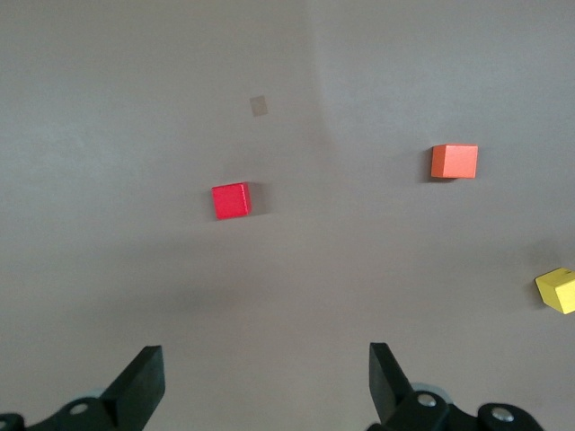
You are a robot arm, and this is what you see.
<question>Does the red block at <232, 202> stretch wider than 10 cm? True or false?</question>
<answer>False</answer>
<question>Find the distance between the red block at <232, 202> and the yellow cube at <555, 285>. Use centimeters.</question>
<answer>52.3 cm</answer>
